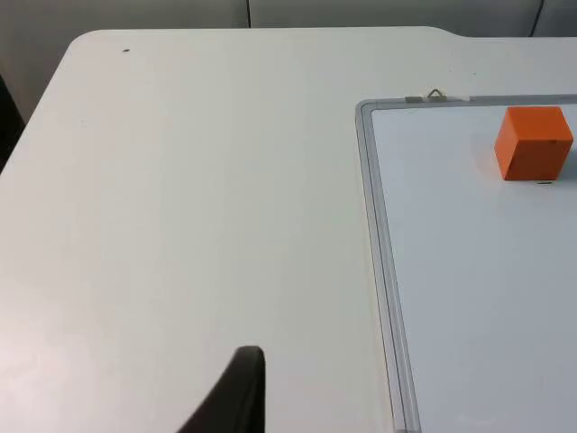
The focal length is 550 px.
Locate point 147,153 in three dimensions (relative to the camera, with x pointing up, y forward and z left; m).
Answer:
(0.077, 0.589, 0.153)

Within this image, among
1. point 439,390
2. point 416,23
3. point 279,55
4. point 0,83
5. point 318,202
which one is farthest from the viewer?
point 0,83

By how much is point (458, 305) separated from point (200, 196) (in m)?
0.261

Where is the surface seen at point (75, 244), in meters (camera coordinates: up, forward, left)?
(-0.017, 0.507, 0.197)

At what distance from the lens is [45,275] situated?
0.484 meters

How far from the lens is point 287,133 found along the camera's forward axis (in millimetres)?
605

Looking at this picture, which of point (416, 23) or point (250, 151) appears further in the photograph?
point (416, 23)

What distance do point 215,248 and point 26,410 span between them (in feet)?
0.632

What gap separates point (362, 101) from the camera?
0.633 metres

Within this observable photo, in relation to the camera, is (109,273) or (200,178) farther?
(200,178)

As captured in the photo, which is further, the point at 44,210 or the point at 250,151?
the point at 250,151

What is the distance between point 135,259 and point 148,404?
0.455ft

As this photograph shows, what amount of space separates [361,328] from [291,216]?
0.136m

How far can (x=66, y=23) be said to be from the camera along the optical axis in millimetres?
838

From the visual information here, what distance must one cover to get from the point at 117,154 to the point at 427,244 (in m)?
0.333

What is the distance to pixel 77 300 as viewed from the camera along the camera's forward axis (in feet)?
1.528

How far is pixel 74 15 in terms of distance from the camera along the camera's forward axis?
826mm

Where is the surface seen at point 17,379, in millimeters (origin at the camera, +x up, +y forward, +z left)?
(-115, 420, 206)

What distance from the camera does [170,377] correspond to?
417 mm

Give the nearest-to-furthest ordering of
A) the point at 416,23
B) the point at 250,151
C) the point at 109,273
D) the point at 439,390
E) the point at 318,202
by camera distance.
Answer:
the point at 439,390 < the point at 109,273 < the point at 318,202 < the point at 250,151 < the point at 416,23

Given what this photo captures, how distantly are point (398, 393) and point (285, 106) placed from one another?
0.361 metres

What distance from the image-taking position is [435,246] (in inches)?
19.18

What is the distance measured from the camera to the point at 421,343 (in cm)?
42.6
